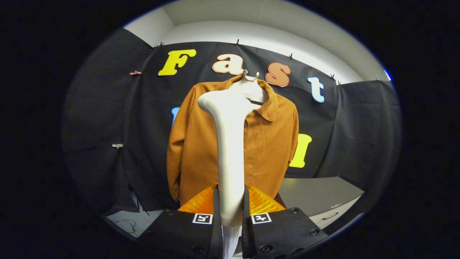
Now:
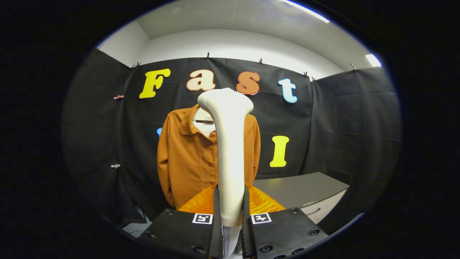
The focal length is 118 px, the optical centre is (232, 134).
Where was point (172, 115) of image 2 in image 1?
[199, 87]
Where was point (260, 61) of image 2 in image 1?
[290, 56]
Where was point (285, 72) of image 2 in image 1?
[314, 70]
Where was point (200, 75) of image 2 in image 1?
[228, 58]
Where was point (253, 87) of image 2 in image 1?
[283, 79]
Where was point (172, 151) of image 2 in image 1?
[192, 129]
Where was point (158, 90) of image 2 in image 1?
[180, 68]
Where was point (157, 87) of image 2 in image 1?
[180, 65]
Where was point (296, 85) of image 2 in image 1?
[324, 85]
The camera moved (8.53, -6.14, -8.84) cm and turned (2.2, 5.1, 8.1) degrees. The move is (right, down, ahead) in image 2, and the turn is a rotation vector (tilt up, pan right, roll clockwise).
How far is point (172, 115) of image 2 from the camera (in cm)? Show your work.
In image 1: (199, 87)
Lens distortion: too large to triangulate
Estimated depth ~ 45.7 cm
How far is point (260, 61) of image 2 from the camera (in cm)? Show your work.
In image 1: (290, 56)
Lens distortion: too large to triangulate
Estimated depth ~ 93.5 cm
